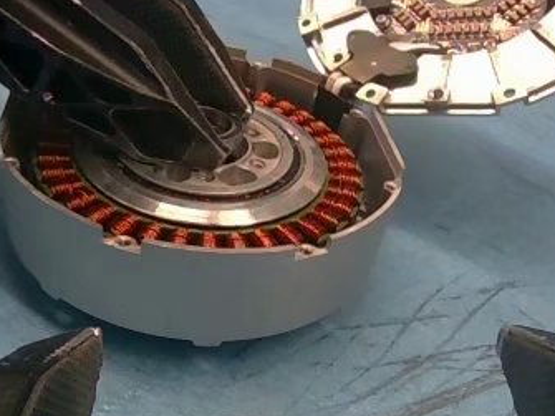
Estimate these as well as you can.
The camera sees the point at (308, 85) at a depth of 0.20 m.
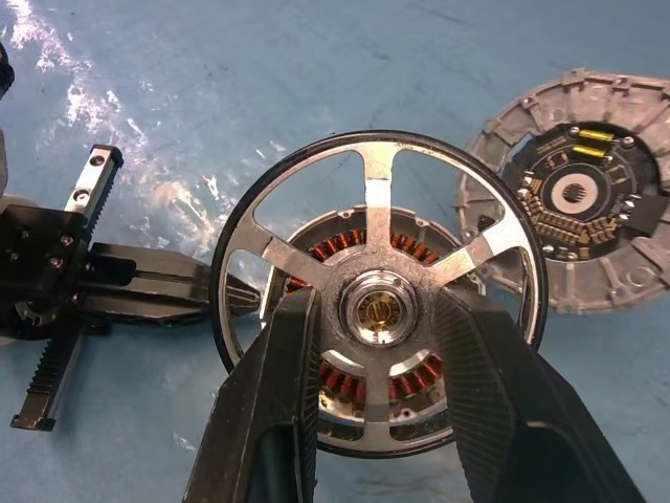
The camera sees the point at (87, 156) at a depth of 0.26 m.
